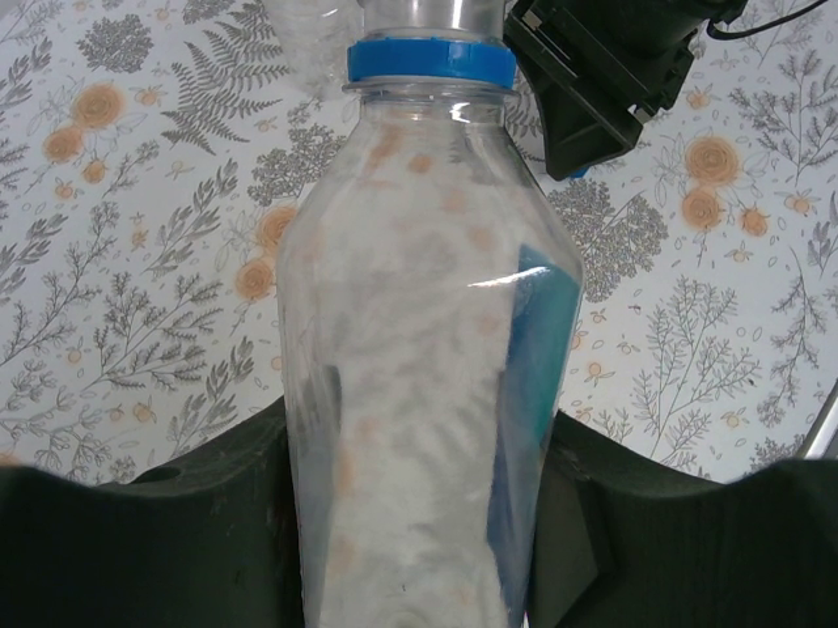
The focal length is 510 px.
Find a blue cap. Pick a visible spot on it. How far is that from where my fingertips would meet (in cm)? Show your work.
Where the fingertips would meet: at (418, 379), depth ≈ 14.9 cm
Blue cap: at (376, 58), depth ≈ 8.1 cm
Ahead = object depth - fingertip depth = 8.1 - 14.9 = -6.8 cm
Right of the fingertips ≈ -0.7 cm
Down from the fingertips ≈ -6.0 cm
Straight-line distance = √(ahead² + right² + down²) = √((-6.8)² + (-0.7)² + (-6.0)²) = 9.1 cm
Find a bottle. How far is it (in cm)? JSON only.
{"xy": [428, 264], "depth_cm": 7.6}
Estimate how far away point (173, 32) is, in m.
0.43
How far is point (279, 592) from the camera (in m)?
0.08
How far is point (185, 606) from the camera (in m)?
0.06
